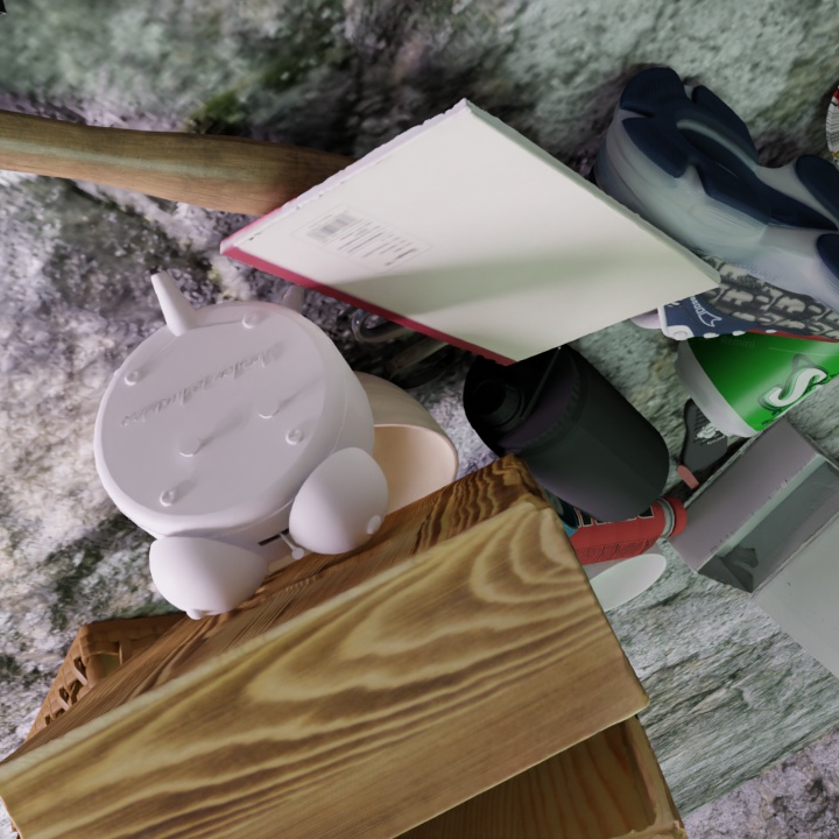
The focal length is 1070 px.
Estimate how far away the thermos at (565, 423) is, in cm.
73.2
